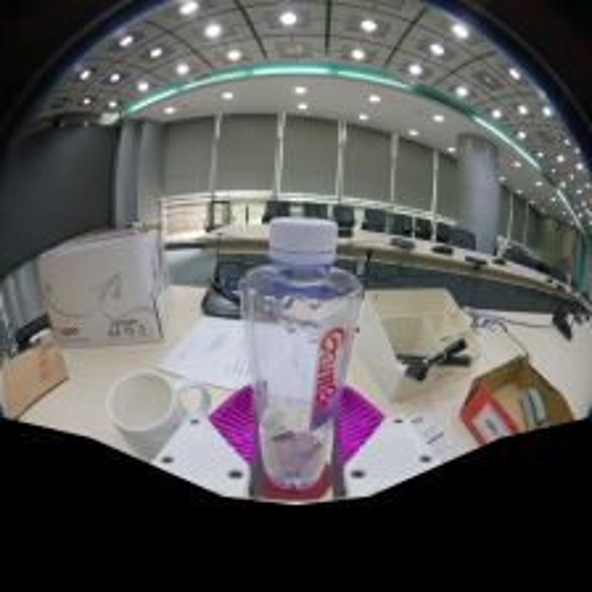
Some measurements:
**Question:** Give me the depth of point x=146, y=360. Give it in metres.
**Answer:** 0.35 meters

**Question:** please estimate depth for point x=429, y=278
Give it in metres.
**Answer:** 2.50 meters

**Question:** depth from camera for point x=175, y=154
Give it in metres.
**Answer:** 3.91 meters

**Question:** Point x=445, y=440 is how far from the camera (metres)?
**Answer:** 0.20 meters

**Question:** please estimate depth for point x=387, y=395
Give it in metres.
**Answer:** 0.32 meters

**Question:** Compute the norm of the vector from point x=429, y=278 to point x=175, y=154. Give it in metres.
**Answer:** 5.44 meters

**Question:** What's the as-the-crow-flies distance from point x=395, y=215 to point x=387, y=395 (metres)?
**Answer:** 5.33 meters

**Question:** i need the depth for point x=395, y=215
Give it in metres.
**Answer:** 4.79 meters

